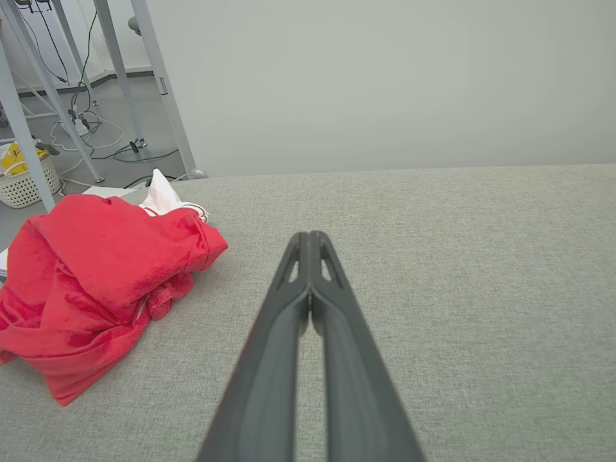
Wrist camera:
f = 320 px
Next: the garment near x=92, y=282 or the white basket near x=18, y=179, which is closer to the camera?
the garment
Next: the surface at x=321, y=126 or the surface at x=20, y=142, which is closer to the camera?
the surface at x=321, y=126
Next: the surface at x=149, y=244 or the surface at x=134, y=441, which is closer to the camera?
the surface at x=134, y=441
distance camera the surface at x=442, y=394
212 millimetres
